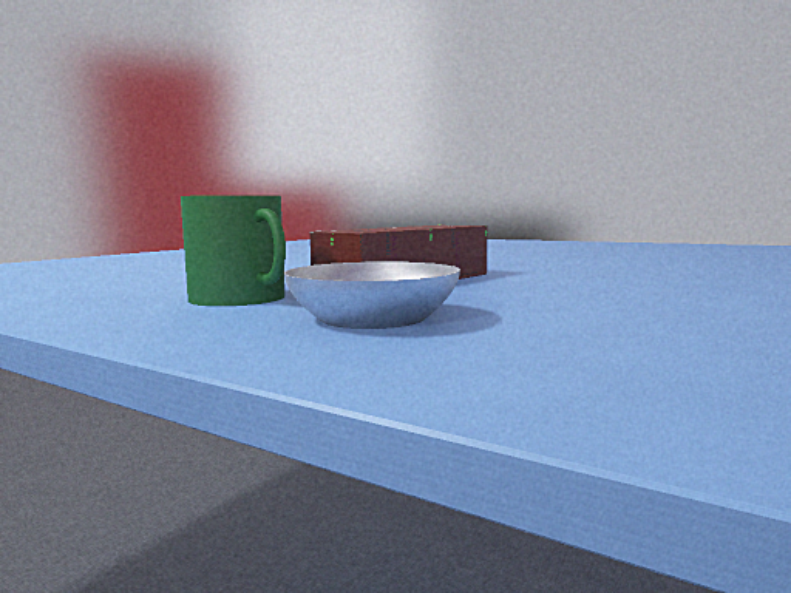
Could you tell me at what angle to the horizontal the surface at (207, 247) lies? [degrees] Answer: 90°
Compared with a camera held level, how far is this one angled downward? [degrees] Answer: 9°
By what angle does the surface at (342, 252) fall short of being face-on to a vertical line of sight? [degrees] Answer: 90°
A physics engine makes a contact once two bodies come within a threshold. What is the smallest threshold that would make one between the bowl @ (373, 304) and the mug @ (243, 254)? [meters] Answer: 0.026 metres
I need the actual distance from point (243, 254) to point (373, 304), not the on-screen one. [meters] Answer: 0.174 metres
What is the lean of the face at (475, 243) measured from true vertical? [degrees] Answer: 0°
